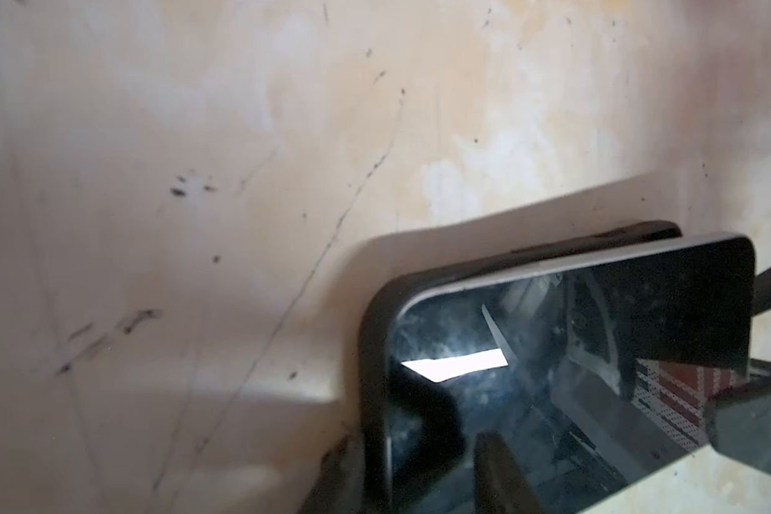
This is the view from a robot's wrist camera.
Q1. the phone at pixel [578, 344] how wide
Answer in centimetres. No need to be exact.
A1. 7 centimetres

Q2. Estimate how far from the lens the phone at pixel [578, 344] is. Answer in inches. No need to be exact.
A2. 5 inches

